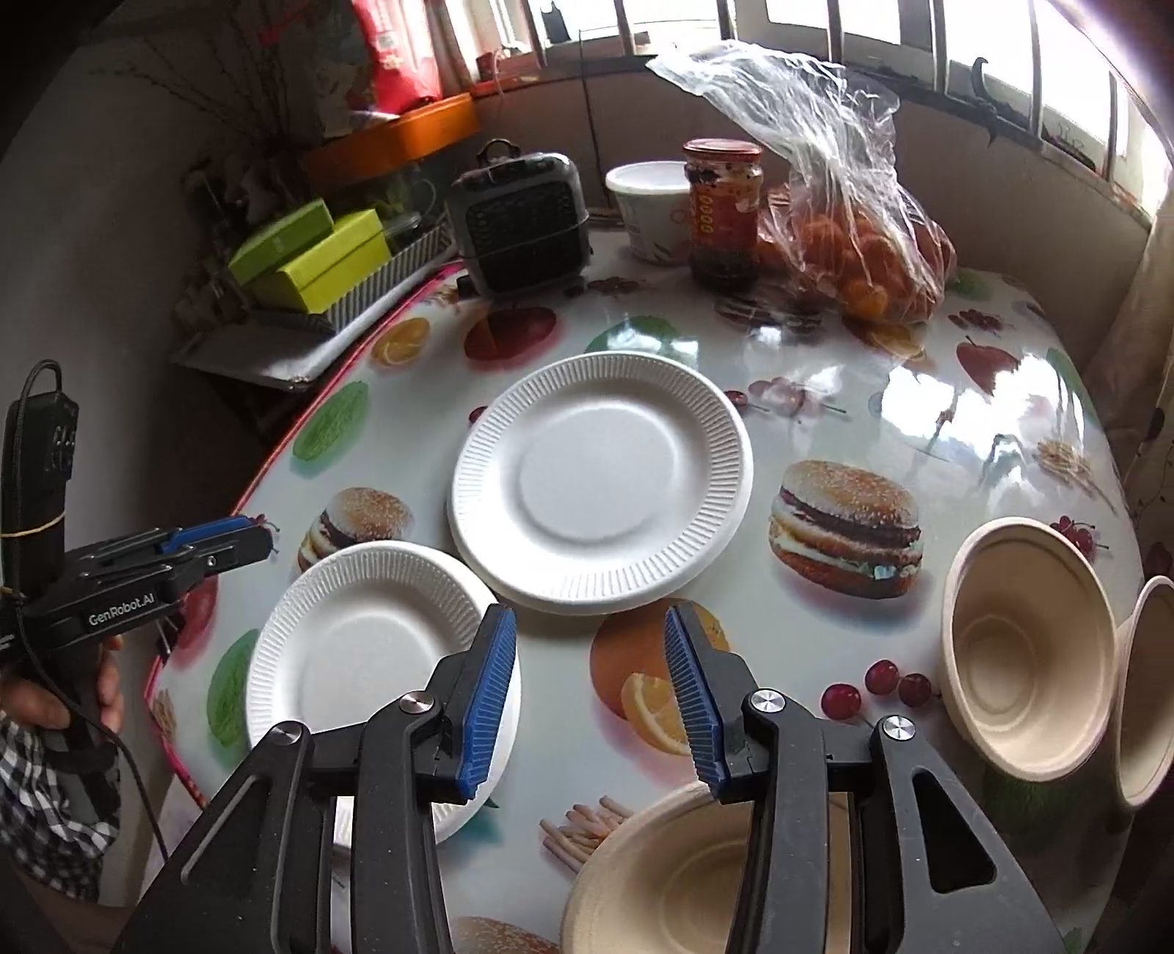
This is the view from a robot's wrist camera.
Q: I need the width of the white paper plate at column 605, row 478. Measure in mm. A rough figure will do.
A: 174 mm
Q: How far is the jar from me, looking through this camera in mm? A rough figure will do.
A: 269 mm
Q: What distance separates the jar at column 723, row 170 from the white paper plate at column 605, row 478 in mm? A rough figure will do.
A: 260 mm
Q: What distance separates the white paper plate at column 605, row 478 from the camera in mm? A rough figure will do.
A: 260 mm
